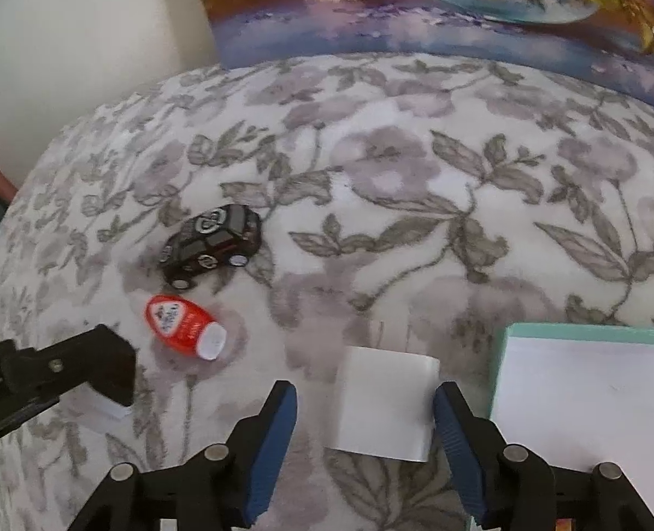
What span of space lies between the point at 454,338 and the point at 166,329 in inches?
5.84

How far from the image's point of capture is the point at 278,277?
18.4 centimetres

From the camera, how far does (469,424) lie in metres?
0.080

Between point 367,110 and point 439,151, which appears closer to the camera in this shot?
point 439,151

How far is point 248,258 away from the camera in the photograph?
0.629ft

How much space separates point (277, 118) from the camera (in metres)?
0.260

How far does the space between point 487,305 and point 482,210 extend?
0.058m

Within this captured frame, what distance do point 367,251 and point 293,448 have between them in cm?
10.7

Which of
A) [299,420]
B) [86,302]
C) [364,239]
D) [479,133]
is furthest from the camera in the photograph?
[86,302]

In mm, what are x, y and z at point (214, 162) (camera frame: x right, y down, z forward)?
(-91, -84, 253)

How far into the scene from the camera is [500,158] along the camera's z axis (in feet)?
0.615

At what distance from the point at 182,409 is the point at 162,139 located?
269mm

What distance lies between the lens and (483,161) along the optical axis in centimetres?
18.9

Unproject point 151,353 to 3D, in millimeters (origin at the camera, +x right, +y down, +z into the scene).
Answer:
(-111, 51, 184)

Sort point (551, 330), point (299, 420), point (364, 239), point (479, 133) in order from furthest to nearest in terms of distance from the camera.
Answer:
point (479, 133) > point (364, 239) > point (299, 420) > point (551, 330)

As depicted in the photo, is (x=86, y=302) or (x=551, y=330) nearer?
(x=551, y=330)

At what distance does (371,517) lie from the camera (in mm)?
116

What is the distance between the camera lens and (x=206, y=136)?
27.8 cm

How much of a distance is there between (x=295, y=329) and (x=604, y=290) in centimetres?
16.6

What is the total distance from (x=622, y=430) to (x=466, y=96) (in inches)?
9.76

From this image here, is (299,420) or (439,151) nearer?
(299,420)

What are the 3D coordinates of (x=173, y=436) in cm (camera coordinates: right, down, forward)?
(-8.8, 9.1, 15.5)

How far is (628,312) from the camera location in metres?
0.123
